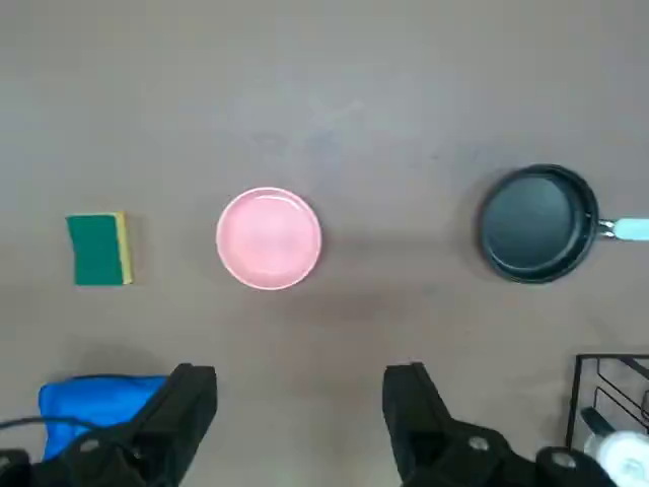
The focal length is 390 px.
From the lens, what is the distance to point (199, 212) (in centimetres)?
55.5

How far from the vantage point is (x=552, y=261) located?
0.558 meters

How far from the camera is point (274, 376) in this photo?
0.602 meters

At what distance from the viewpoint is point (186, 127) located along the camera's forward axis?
533 mm

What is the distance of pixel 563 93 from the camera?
52.2 centimetres

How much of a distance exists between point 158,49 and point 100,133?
0.456ft

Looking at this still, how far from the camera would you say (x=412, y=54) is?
51.3 cm

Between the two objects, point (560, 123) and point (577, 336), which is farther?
point (577, 336)

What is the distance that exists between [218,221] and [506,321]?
448 millimetres

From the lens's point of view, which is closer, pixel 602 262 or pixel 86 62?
pixel 86 62

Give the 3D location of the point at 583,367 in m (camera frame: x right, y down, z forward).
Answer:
(0.388, 0.182, 0.589)

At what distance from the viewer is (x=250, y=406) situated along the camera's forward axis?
612 millimetres

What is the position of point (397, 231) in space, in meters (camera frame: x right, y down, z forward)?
(0.099, -0.023, 0.559)

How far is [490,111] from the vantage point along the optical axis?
0.527 metres

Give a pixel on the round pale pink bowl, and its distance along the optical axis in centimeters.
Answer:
[269, 238], 54.5 centimeters

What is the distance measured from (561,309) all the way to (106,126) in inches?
27.62

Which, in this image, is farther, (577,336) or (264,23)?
(577,336)

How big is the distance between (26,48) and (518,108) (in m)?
0.659
